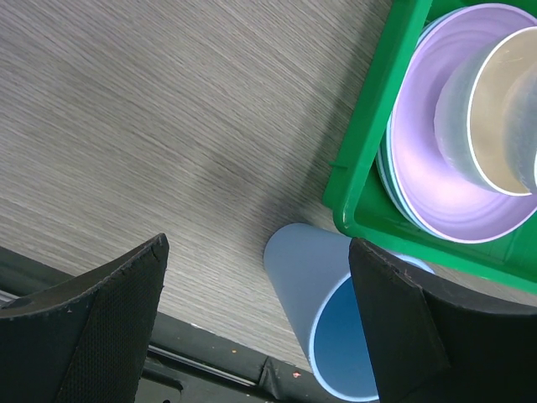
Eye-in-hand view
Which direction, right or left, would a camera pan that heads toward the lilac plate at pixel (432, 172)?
right
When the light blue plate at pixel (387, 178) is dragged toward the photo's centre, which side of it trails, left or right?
right
